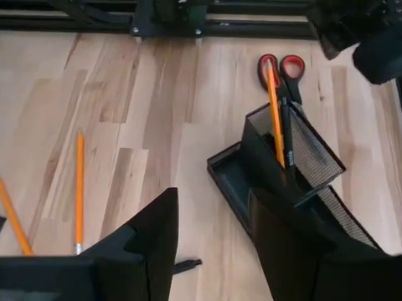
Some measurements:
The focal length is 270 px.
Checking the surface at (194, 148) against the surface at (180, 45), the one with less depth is the surface at (194, 148).
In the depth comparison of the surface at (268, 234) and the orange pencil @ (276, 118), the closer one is the surface at (268, 234).
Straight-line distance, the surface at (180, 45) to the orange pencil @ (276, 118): 251 millimeters.
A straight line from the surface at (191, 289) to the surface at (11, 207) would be 269 millimeters long.
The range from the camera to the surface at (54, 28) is 487 millimeters.
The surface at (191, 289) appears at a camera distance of 320 millimeters.
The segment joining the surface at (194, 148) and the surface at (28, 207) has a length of 243 millimeters.
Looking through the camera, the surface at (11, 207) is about 363 millimeters away.
